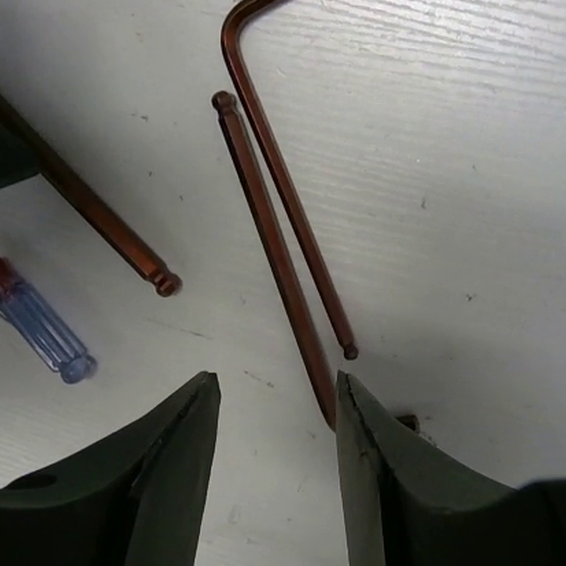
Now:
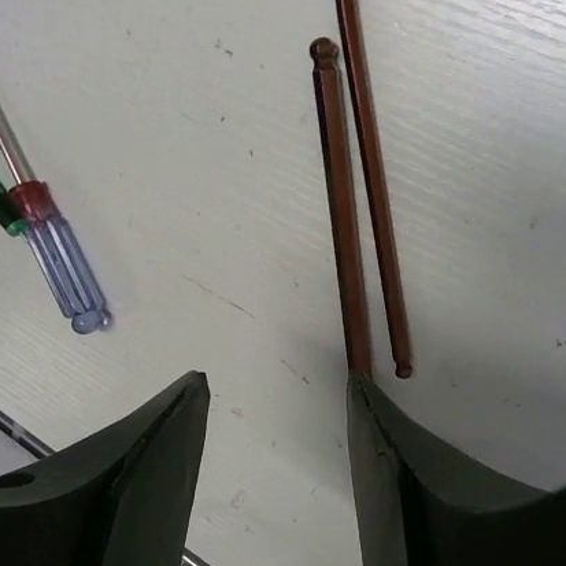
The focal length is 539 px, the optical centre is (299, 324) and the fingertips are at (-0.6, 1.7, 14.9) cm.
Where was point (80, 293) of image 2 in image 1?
[62, 345]
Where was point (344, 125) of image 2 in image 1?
[254, 157]
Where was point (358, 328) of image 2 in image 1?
[304, 326]
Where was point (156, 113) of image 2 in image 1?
[93, 178]
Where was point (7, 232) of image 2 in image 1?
out of view
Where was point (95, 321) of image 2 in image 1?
[83, 368]
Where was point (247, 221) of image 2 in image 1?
[190, 255]
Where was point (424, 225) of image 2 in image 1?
[337, 225]
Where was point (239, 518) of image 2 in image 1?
[238, 533]
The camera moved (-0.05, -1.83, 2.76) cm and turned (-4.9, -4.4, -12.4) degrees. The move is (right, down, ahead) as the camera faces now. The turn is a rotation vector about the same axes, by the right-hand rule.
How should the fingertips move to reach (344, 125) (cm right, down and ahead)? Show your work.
Match in image 1: (254, 157)
Lens distortion: small
With the camera's turn undone = (254, 157) rotated by (4.9, 4.4, 12.4) degrees = (338, 104)
Parallax in y = 104 - 125 = -21 px
Pixels from centre = 104 - 324 = -220 px
Depth = (focal length * move down - pixels from centre * move ahead) / parallax = (539 * (-1.83) - (-220) * 2.76) / (-21) = (-986.37 - (-607.2)) / (-21) = -379.17 / (-21) = 18.1 cm
Right of the camera = (x - centre x) * depth / focal length = (344 - 299) * 18.1 / 539 = 1.5 cm
Down from the camera = (y - centre y) * depth / focal length = (125 - 324) * 18.1 / 539 = -6.7 cm
From the fingertips = (right, down, depth) - fingertips = (1.5, -6.7, 18.1) - (-0.6, 1.7, 14.9) = (2.1, -8.4, 3.2) cm
Between the fingers? no
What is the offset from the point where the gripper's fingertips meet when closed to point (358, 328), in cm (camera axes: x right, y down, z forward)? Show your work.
Match in image 1: (304, 326)
Lens distortion: small
With the camera's turn undone = (304, 326) rotated by (4.9, 4.4, 12.4) degrees = (350, 286)
Parallax in y = 286 - 328 = -42 px
Pixels from centre = 286 - 324 = -38 px
Depth = (focal length * move down - pixels from centre * move ahead) / parallax = (539 * (-1.83) - (-38) * 2.76) / (-42) = (-986.37 - (-104.88)) / (-42) = -881.49 / (-42) = 21.0 cm
Right of the camera = (x - centre x) * depth / focal length = (358 - 299) * 21.0 / 539 = 2.3 cm
Down from the camera = (y - centre y) * depth / focal length = (328 - 324) * 21.0 / 539 = 0.2 cm
From the fingertips = (right, down, depth) - fingertips = (2.3, 0.2, 21.0) - (-0.6, 1.7, 14.9) = (2.9, -1.5, 6.1) cm
Between the fingers? no
